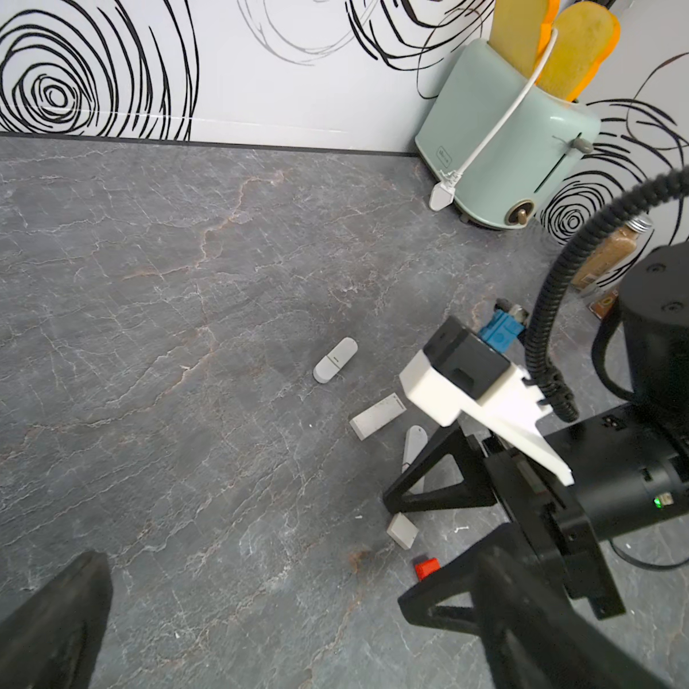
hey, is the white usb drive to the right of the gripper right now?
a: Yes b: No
a
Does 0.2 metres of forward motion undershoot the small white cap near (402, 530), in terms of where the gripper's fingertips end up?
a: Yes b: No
b
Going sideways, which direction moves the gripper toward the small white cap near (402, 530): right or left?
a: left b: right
b
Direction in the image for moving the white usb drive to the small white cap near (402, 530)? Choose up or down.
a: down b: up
a
